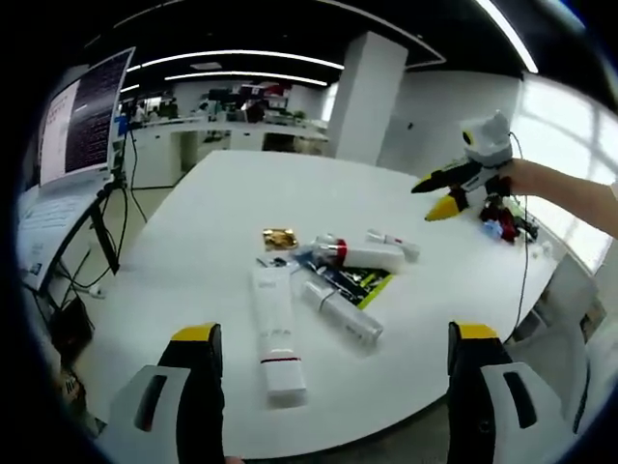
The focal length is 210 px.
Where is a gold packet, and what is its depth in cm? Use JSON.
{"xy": [277, 239], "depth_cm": 38.1}
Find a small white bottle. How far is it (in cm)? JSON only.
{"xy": [323, 297], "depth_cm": 25.6}
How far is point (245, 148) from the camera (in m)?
1.989
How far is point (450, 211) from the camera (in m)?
0.255
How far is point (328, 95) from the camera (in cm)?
481.5
